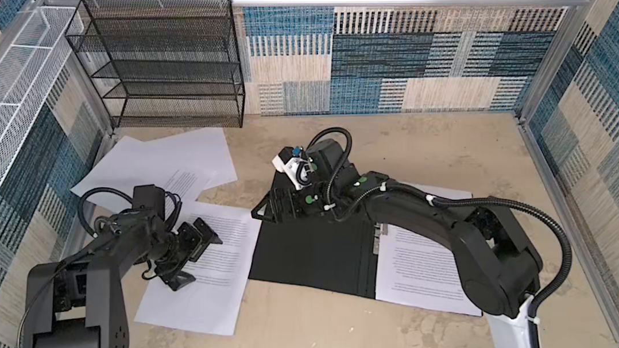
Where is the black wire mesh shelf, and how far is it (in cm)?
(151, 62), 112.1 cm
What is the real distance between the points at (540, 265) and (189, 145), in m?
0.90
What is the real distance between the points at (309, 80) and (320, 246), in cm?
46.1
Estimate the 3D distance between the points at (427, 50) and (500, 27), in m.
0.18
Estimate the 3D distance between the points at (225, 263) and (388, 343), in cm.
37.7
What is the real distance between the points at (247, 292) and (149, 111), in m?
0.61
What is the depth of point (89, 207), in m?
1.08
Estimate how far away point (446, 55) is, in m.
1.13
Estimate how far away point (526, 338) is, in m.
0.59
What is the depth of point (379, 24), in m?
1.06
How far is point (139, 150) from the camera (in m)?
1.18
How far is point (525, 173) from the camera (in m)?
1.11
